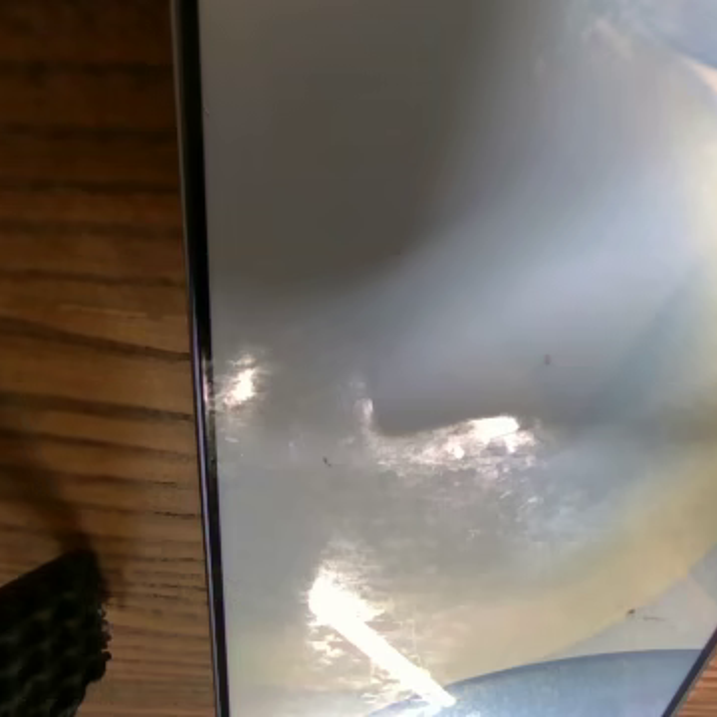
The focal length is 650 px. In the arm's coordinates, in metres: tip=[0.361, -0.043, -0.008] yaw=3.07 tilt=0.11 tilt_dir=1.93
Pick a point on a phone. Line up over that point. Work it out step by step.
Phone: at (584, 222)
Where the gripper would land: (395, 583)
Gap right in the image ≈ 0.020 m
Gap up in the image ≈ 0.055 m
Image right, in the arm's axes = (cos(yaw), sin(yaw)) = (cos(3.07), sin(3.07)) = (-0.997, 0.072)
Image up, in the arm's axes = (-sin(yaw), cos(yaw)) = (-0.072, -0.997)
Move = gap right × image right + gap up × image up = 0.020 × (-0.997, 0.072) + 0.055 × (-0.072, -0.997) = (-0.024, -0.053) m
Target = tip + move = (0.361, -0.043) + (-0.024, -0.053) = (0.337, -0.096) m
Distance to move = √((-0.024)² + (-0.053)²) = 0.058 m
Already lined up (within 0.02 m)? 0.058 ≥ 0.02, so no
